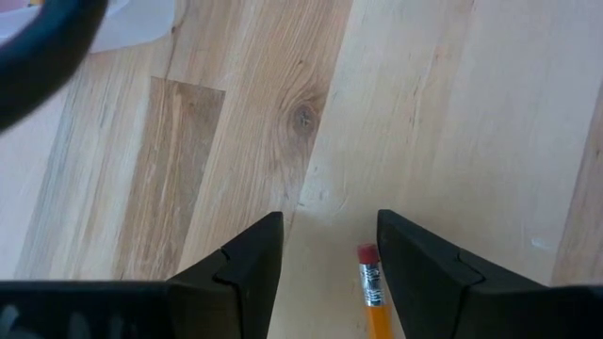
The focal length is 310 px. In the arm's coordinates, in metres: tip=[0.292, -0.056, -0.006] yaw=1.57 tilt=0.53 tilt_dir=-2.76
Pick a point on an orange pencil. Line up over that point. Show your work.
Orange pencil: at (378, 311)
Going straight down, the gripper lands at: (333, 225)
Gap right in the picture ≈ 0.015 m
Gap up in the picture ≈ -0.030 m
Picture right, in the arm's axes = (cos(yaw), sin(yaw)) = (cos(1.57), sin(1.57)) = (0.001, 1.000)
Picture up, in the arm's axes = (-sin(yaw), cos(yaw)) = (-1.000, 0.001)
Move = gap right × picture right + gap up × picture up = 0.015 × (0.001, 1.000) + (-0.030) × (-1.000, 0.001) = (0.030, 0.015) m
New position = tip + move = (0.292, -0.056) + (0.030, 0.015) = (0.322, -0.041) m
Length of the move = √(0.030² + 0.015²) = 0.034 m
Already lined up (within 0.02 m)? 0.034 ≥ 0.02, so no
